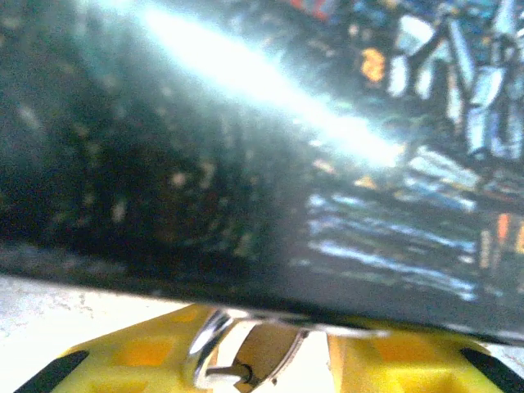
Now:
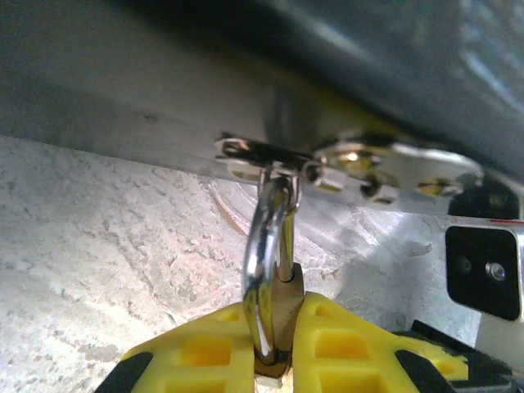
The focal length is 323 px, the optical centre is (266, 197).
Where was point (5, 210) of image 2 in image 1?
out of view
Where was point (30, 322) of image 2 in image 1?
out of view
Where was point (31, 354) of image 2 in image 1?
out of view
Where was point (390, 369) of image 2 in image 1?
on the gripper
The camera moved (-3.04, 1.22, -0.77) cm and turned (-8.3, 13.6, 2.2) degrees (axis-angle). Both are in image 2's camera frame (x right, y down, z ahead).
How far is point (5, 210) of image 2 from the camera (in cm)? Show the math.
Same point in image 1: out of view, so can't triangulate
Depth ≈ 7.9 cm
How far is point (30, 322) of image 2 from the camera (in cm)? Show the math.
Same point in image 1: out of view, so can't triangulate
Depth ≈ 8.3 cm
